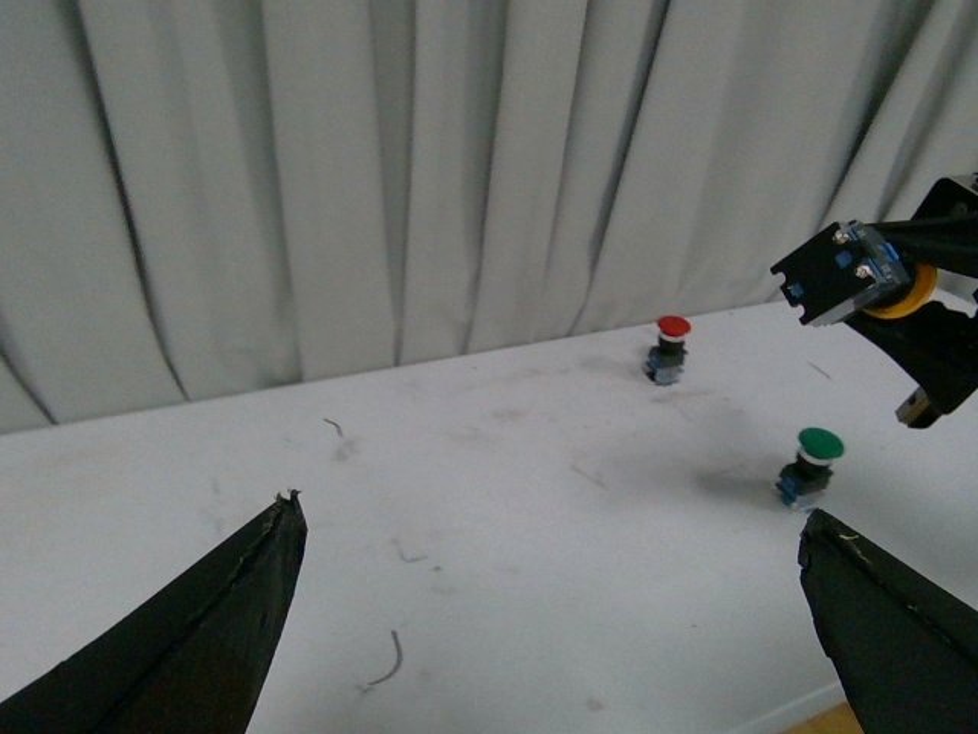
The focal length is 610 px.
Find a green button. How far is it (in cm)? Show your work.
Position in the image: (819, 442)
Edges: (805, 428), (835, 458)
Apparent size = sqrt((835 - 805)^2 + (458 - 428)^2) = 42 px
Physical size: about 3.5 cm
Depth = focal length * physical size / apparent size = 610 * 3.5 / 42 = 50.8 cm
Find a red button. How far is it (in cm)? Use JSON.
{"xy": [674, 328], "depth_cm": 68.3}
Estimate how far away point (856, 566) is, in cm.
8.5
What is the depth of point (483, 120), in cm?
57.0
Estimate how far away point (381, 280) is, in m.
0.62
